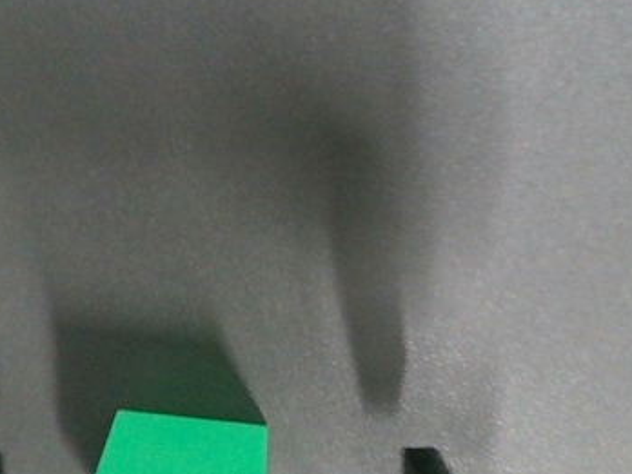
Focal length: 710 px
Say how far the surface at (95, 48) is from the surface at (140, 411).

8.0 centimetres

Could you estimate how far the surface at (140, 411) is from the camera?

15.5 centimetres

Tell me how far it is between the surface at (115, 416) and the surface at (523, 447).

9.2 centimetres

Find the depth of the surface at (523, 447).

16.2 centimetres

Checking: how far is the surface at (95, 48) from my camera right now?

12.3 centimetres

